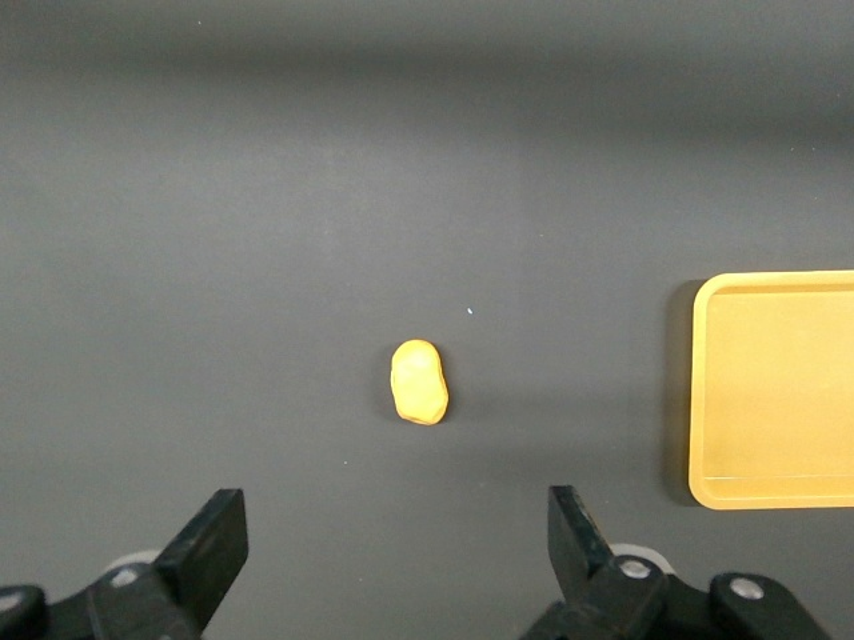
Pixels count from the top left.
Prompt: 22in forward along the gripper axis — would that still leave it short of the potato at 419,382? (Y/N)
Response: N

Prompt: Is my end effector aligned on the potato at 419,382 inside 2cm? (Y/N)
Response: N

